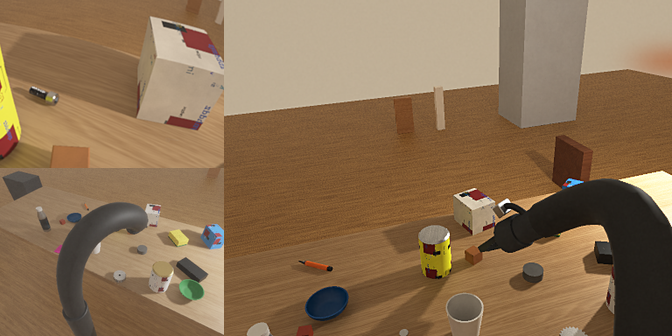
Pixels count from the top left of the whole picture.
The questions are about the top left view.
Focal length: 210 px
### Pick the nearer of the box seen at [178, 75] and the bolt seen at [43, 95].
The box

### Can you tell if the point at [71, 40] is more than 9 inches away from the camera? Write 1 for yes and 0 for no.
1

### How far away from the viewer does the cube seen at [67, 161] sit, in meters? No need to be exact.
0.15 meters

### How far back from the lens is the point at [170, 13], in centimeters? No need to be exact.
238 centimeters

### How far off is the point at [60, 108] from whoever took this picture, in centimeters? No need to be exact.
24 centimeters

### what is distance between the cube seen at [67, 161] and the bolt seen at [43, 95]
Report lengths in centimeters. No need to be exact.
10 centimeters

